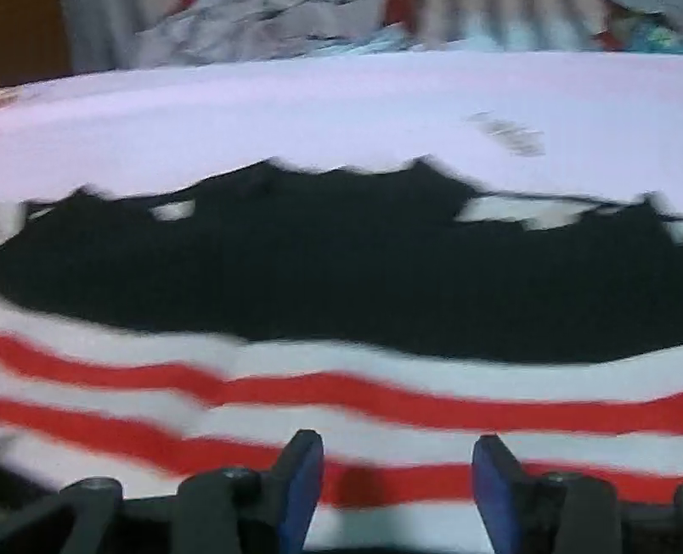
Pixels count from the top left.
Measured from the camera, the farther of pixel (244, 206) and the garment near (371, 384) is pixel (244, 206).
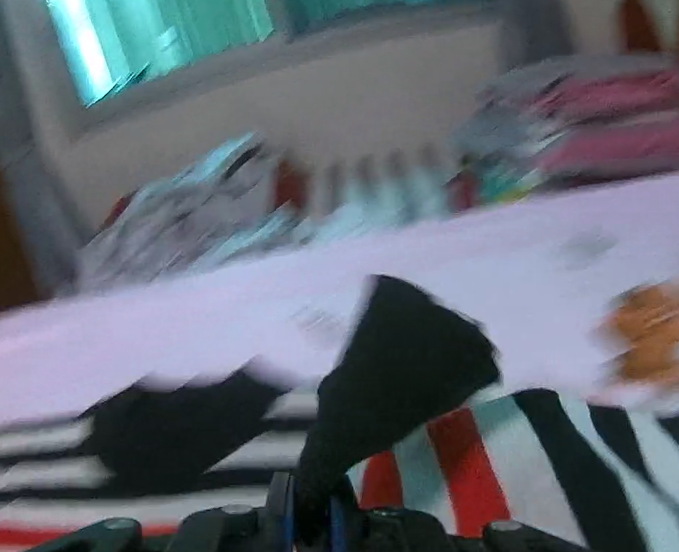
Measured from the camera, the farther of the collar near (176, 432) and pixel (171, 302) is pixel (171, 302).
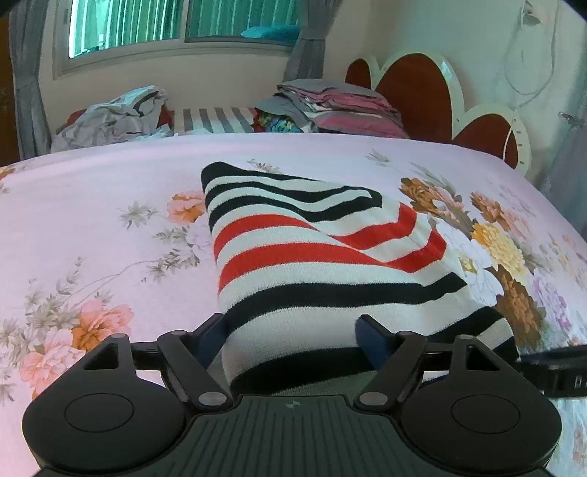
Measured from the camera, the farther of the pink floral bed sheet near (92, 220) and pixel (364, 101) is pixel (364, 101).
